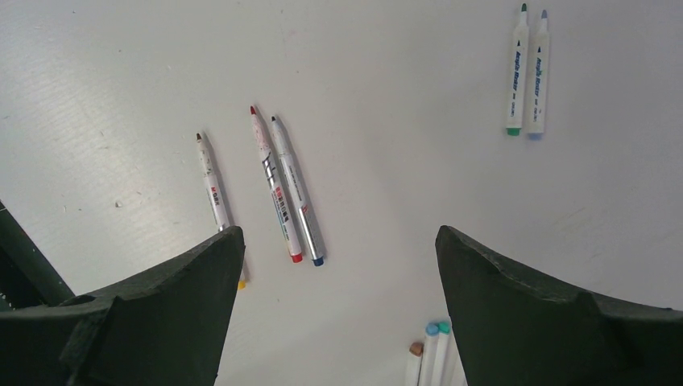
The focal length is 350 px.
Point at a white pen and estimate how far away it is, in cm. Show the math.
Pixel: (302, 207)
Endpoints: (272, 117), (321, 265)
Span in pixels = sqrt((321 - 272)^2 + (265 - 117)^2) = 156 px
True span ≈ 13.2 cm
Distance from the camera = focal length * true span / span in pixels = 350 * 13.2 / 156 = 29.6 cm
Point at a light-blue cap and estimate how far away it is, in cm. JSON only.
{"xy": [432, 329], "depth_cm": 33.5}
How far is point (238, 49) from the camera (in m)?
0.270
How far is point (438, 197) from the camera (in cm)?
31.8
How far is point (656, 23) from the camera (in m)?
0.325
